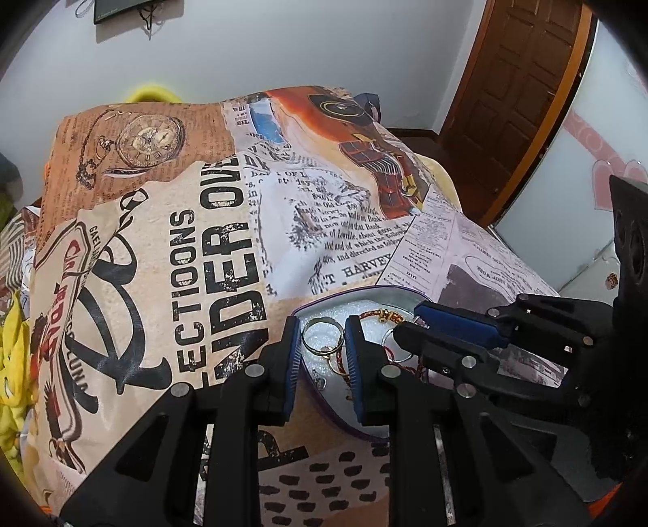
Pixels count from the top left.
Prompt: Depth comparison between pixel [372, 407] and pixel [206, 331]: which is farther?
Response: Pixel [206, 331].

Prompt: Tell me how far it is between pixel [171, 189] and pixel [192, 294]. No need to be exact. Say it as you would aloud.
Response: Twelve centimetres.

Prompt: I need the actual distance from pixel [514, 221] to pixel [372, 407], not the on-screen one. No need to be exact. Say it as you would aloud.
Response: One hundred twenty-eight centimetres.

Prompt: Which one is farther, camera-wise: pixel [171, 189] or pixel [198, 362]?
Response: Pixel [171, 189].

